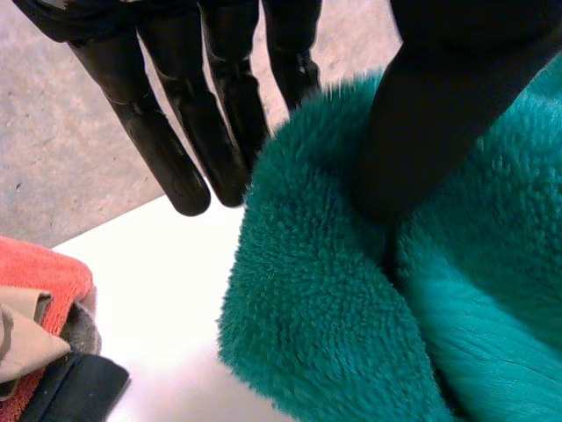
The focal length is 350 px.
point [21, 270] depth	0.258 metres
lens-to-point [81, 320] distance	0.261 metres
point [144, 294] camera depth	0.318 metres
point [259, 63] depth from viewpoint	0.642 metres
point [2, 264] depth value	0.256 metres
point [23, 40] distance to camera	0.437 metres
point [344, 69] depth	0.771 metres
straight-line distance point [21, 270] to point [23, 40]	0.347 metres
